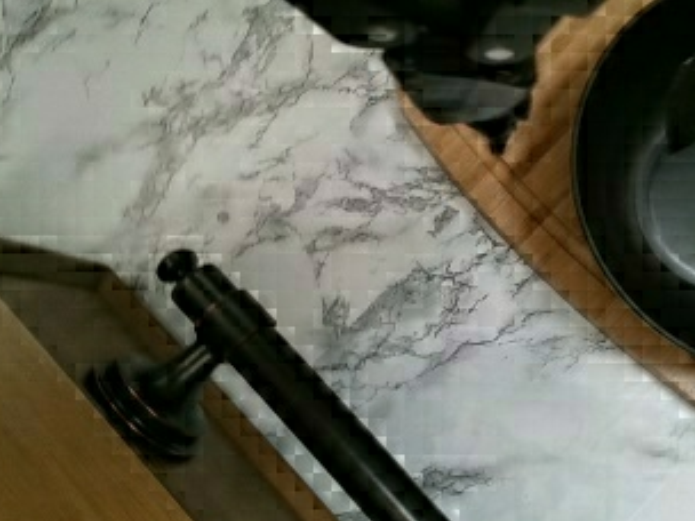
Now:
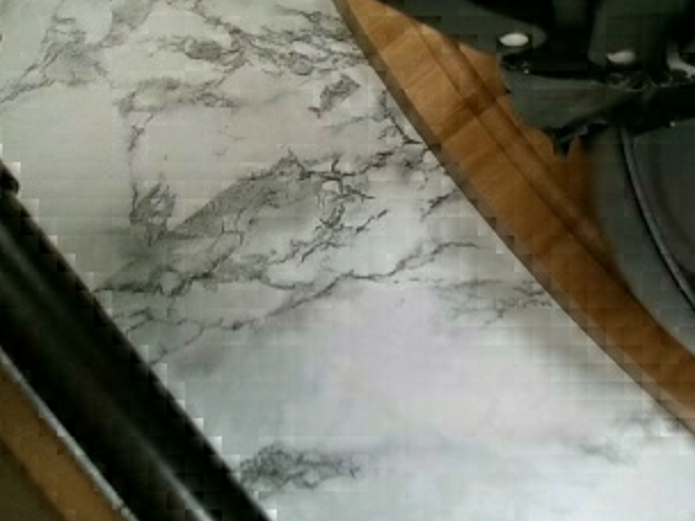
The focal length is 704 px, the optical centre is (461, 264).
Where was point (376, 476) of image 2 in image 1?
[502, 483]
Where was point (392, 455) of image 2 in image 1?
[512, 466]
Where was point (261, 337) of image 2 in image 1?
[414, 391]
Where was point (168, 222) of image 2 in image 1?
[346, 321]
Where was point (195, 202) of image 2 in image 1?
[362, 306]
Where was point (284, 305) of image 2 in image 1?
[426, 368]
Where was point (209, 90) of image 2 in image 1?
[361, 230]
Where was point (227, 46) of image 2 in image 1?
[369, 199]
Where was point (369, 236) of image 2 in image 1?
[477, 314]
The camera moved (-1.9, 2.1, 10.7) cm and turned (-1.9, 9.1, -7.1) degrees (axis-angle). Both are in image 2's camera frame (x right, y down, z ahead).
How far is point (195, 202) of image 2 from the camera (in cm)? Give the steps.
In image 1: (362, 306)
Lens distortion: small
With the camera's turn undone = (362, 306) rotated by (1.9, -9.1, 7.1) degrees = (242, 264)
Disparity in y = 264 − 202 = 62 px
Pixels from centre = 264 − 264 = 0 px
Depth = (focal length × move down − pixels from centre × move ahead) / disparity = (704 × 2.1 − 0 × 10.7) / 62 = (1478.4 − 0) / 62 = 1478.4 / 62 = 23.8 cm
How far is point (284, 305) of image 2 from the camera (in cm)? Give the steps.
In image 1: (426, 368)
Lens distortion: small
With the camera's turn undone = (426, 368) rotated by (1.9, -9.1, 7.1) degrees = (301, 334)
Disparity in y = 334 − 305 = 29 px
Pixels from centre = 334 − 264 = 70 px
Depth = (focal length × move down − pixels from centre × move ahead) / disparity = (704 × 2.1 − 70 × 10.7) / 29 = (1478.4 − 749) / 29 = 729.4 / 29 = 25.2 cm
